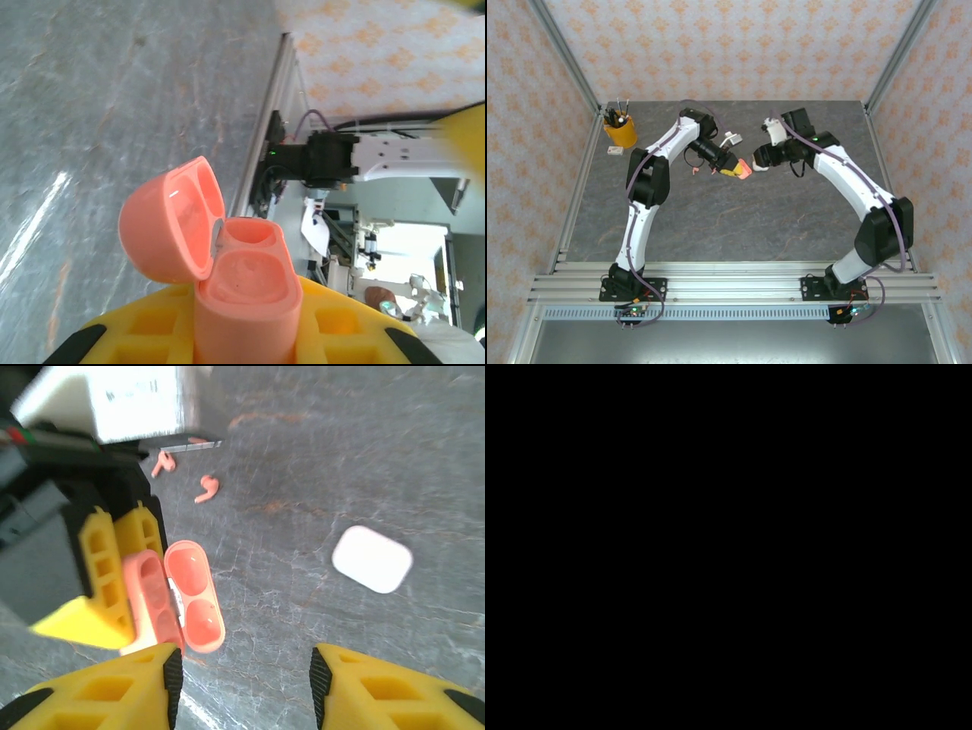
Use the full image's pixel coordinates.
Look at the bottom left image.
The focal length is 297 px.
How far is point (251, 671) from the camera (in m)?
0.271
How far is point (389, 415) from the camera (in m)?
0.285
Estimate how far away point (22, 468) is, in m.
0.106
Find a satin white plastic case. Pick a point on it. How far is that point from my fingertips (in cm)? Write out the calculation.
Where the fingertips would meet: at (246, 657), depth ≈ 9.3 cm
Satin white plastic case: at (373, 559), depth ≈ 24.4 cm
Ahead = object depth - fingertip depth = 24.4 - 9.3 = 15.1 cm
Right of the fingertips ≈ 10.5 cm
Down from the fingertips ≈ -2.4 cm
Total distance = sqrt(ahead^2 + right^2 + down^2) = sqrt(15.1^2 + 10.5^2 + (-2.4)^2) = 18.5 cm
